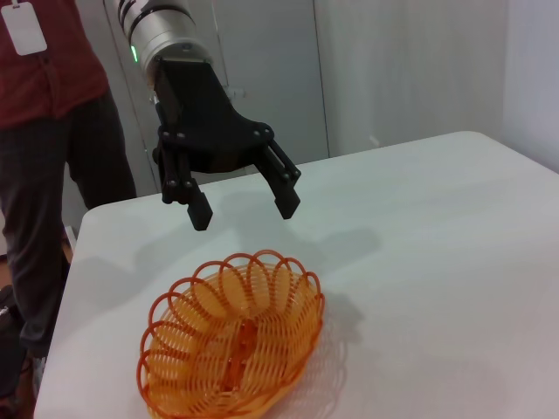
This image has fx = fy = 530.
Query: For this image, determine the depth of the basket seen at (231,344). Measure in m.
Result: 0.457 meters
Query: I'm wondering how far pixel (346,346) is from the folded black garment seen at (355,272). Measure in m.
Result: no folded black garment visible
Query: Pixel (317,138) or pixel (26,383), which one's closer?
Result: pixel (26,383)
Query: Find a red shirt. Give the pixel, then the depth in m.
Result: (51,85), 1.099 meters
